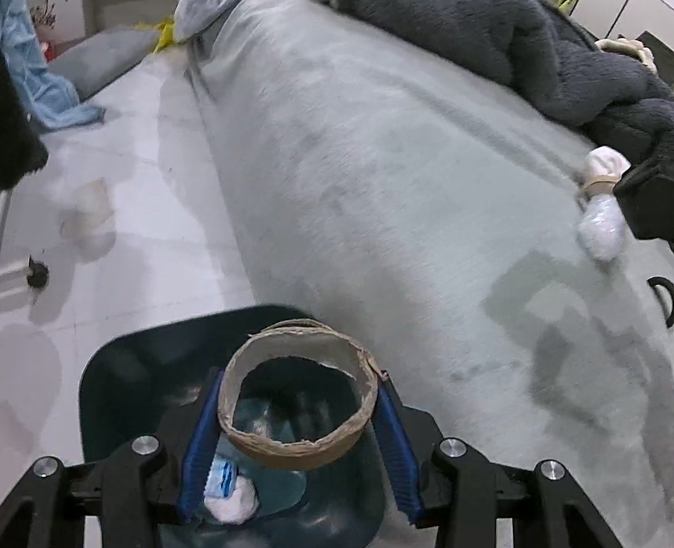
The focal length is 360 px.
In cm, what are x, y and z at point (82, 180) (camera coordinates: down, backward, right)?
(-22.8, -65.2, -58.3)

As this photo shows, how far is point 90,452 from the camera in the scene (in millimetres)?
199

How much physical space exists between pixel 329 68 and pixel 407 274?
218 millimetres

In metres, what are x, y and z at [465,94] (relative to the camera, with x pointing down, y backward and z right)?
(-0.175, -0.302, 0.130)

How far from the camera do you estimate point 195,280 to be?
60.7cm

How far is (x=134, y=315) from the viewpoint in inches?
21.15

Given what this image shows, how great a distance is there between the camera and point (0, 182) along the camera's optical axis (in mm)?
269

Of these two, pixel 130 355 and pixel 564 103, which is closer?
pixel 130 355

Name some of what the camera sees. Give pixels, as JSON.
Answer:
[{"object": "cardboard ring", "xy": [298, 396]}]

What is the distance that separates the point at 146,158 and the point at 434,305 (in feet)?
2.61

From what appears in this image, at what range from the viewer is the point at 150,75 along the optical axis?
3.085 ft

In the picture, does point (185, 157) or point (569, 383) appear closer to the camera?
point (569, 383)

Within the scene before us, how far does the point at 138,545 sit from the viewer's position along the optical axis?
0.133 ft

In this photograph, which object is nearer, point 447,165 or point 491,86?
point 447,165

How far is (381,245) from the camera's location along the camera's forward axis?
0.757 feet

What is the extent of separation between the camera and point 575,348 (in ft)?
0.55

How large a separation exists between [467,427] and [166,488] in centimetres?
15.9

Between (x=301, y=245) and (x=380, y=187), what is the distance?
0.10m
